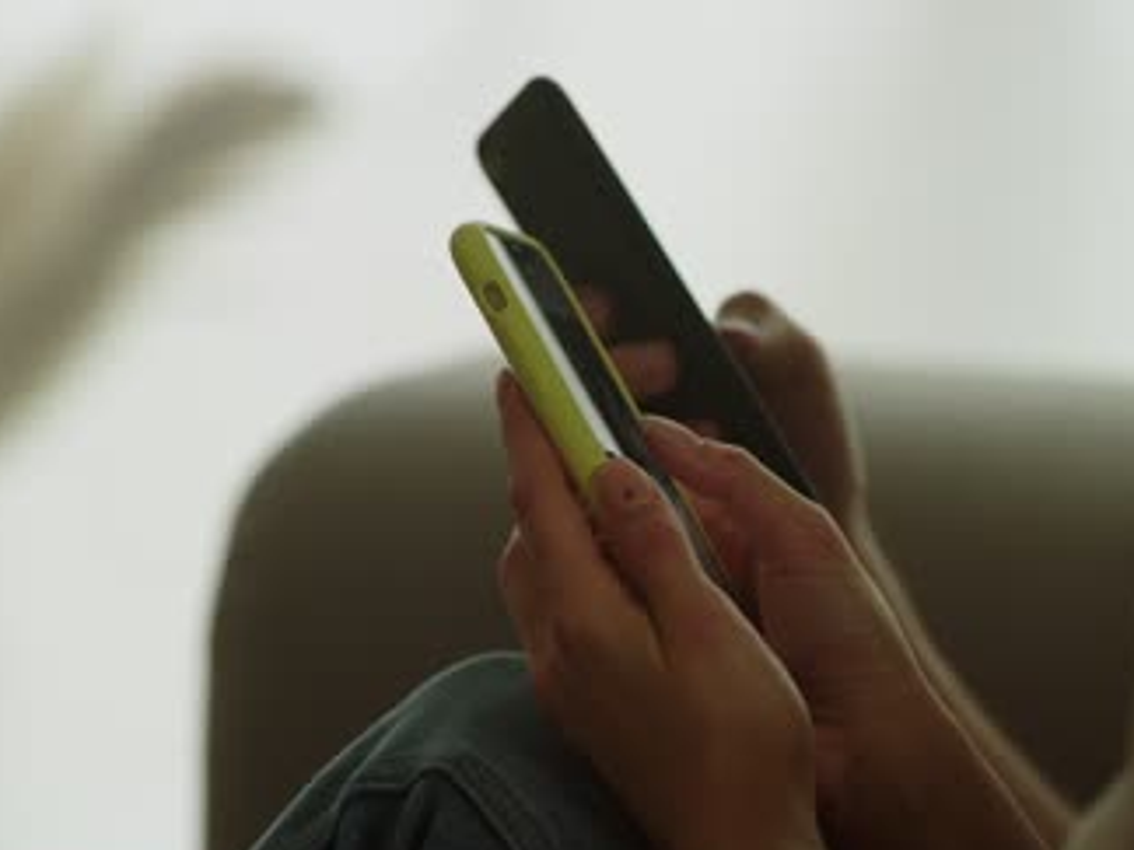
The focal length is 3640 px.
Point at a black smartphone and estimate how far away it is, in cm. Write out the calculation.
Position in the image: (621, 260)
Edges: (505, 110), (806, 494)
Size in pixels = √((806 - 505)² + (494 - 110)²) = 488 px
Real size ≈ 15.3 cm
Distance from the camera = focal length × real size / size in pixels = 3640 × 15.3 / 488 = 114.1 cm
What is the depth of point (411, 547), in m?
1.33
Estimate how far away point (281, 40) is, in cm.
157.3
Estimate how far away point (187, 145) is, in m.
1.59
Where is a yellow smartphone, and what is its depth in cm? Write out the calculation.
Position in the image: (561, 365)
Edges: (467, 225), (722, 585)
Size in pixels = √((722 - 467)² + (585 - 225)²) = 441 px
Real size ≈ 12.8 cm
Distance from the camera = focal length × real size / size in pixels = 3640 × 12.8 / 441 = 105.7 cm
